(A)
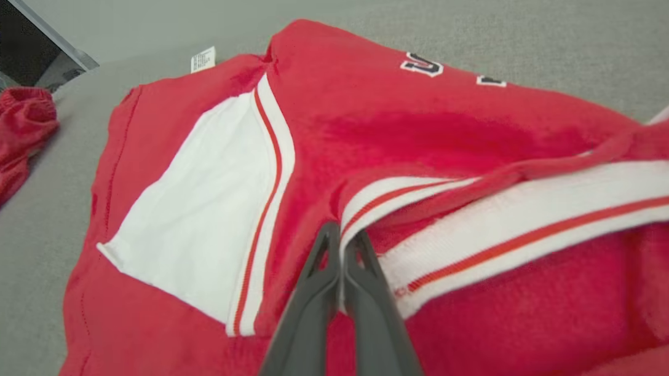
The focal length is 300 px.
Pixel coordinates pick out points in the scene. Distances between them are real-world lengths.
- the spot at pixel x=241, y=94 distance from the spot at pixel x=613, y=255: 22.3 centimetres
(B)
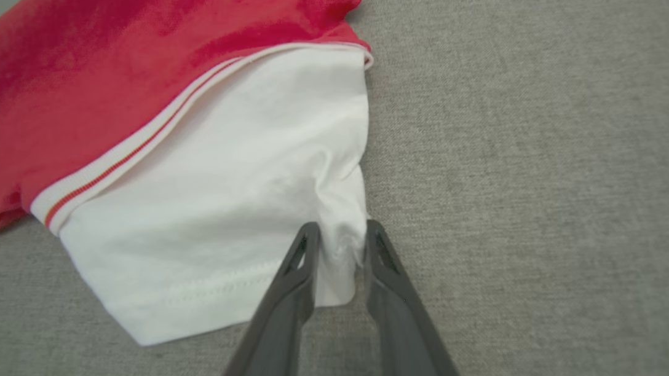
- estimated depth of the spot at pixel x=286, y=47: 11.3 centimetres
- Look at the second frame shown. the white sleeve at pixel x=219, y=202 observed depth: 10.0 centimetres
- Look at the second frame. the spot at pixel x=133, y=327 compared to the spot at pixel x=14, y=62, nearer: The spot at pixel x=133, y=327
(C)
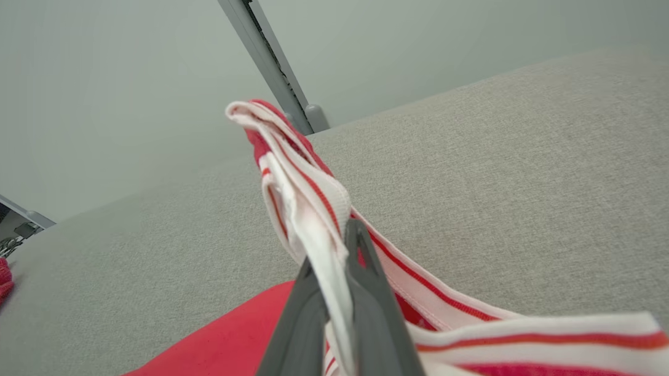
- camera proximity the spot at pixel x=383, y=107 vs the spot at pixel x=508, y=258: The spot at pixel x=508, y=258
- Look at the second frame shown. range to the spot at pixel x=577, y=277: 8.8 centimetres
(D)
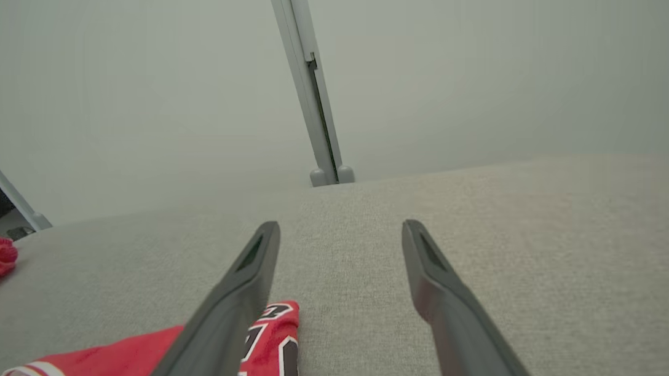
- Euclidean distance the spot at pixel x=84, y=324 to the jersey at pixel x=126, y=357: 10.3 centimetres
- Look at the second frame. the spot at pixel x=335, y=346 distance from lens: 9.1 centimetres
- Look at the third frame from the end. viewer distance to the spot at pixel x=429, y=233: 10.0 centimetres
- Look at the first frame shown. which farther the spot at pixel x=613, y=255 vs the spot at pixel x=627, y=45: The spot at pixel x=627, y=45
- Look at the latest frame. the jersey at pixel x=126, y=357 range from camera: 21.4 centimetres
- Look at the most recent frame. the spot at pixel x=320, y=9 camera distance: 57.9 centimetres
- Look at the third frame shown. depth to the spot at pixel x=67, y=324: 31.8 centimetres
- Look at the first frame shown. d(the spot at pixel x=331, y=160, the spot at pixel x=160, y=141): 15.1 centimetres
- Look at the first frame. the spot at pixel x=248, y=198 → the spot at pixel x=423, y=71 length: 11.6 centimetres
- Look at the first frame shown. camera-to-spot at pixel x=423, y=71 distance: 15.9 centimetres
